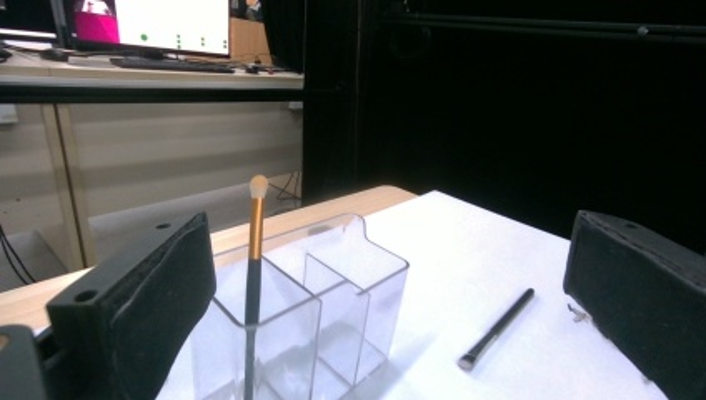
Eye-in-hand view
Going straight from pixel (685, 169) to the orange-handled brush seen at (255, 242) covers 106.9 cm.
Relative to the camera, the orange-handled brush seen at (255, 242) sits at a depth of 20.6 cm.
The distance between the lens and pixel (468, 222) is 53.4 cm.
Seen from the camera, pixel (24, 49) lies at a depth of 123.4 cm.
